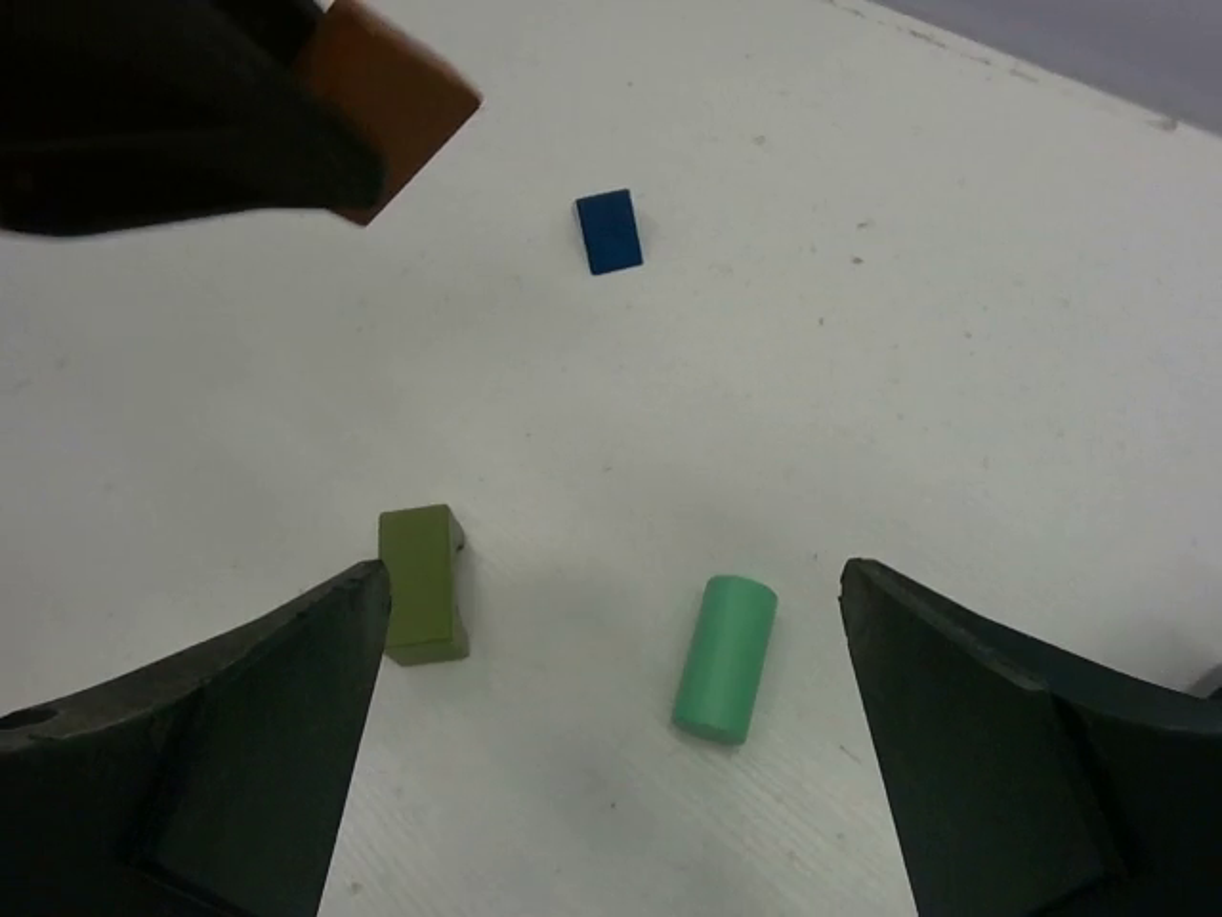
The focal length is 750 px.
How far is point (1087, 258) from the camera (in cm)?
38.8
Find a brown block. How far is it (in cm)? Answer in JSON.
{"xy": [379, 77], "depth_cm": 18.3}
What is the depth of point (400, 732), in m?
0.299
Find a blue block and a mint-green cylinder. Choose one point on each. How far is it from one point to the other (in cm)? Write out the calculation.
Blue block: at (608, 224), depth ≈ 40.6 cm
Mint-green cylinder: at (718, 686), depth ≈ 27.4 cm
Difference in the image plane ≈ 21.6 cm
Depth difference = 40.6 - 27.4 = 13.2 cm
Total distance = √(difference in the image plane² + depth difference²) = √(21.6² + 13.2²) = 25.3 cm
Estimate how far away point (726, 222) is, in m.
0.421
